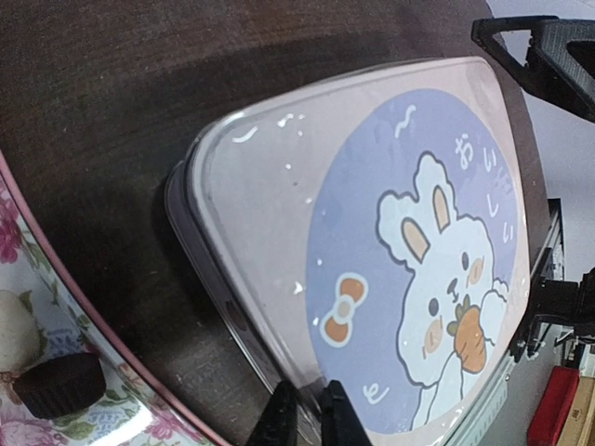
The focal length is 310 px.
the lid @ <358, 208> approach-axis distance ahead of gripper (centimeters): 3.2
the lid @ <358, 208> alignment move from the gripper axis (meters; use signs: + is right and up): [+0.016, +0.052]
